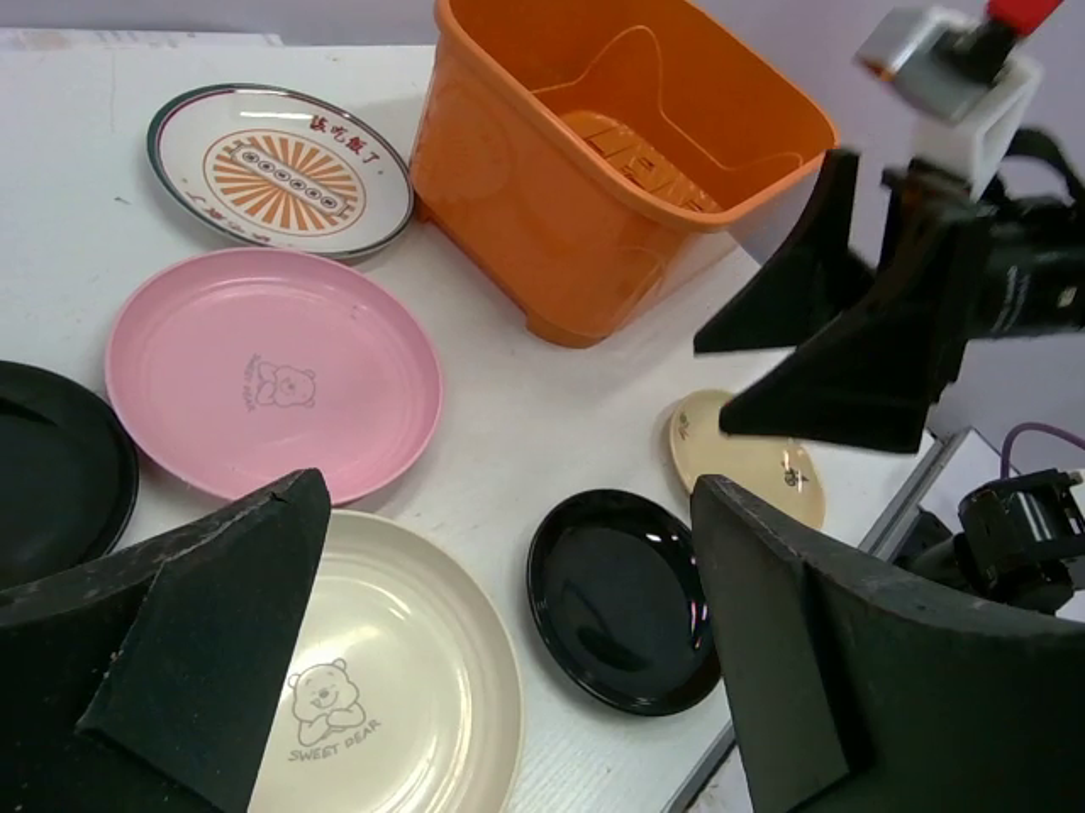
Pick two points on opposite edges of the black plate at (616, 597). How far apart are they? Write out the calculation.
Physical size ~ 14.3 cm
Edge pixels: (592, 492), (643, 713)
Apparent size = sqrt((643 - 592)**2 + (713 - 492)**2) = 227 px
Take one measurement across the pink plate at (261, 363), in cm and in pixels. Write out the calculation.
Physical size ~ 19.8 cm
Edge pixels: (105, 367), (439, 383)
Apparent size = sqrt((439 - 105)**2 + (383 - 367)**2) = 334 px
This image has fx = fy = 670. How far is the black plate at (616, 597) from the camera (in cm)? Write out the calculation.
Depth = focal length * physical size / apparent size = 670 * 14.3 / 227 = 42.2 cm
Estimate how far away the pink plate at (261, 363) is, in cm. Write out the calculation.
Depth = focal length * physical size / apparent size = 670 * 19.8 / 334 = 39.7 cm
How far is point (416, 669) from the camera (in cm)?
36.5
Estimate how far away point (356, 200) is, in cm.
55.5
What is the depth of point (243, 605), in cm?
10.9
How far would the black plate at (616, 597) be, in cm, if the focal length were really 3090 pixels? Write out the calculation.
Depth = focal length * physical size / apparent size = 3090 * 14.3 / 227 = 194.7 cm
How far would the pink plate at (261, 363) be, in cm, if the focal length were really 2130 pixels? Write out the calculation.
Depth = focal length * physical size / apparent size = 2130 * 19.8 / 334 = 126.3 cm
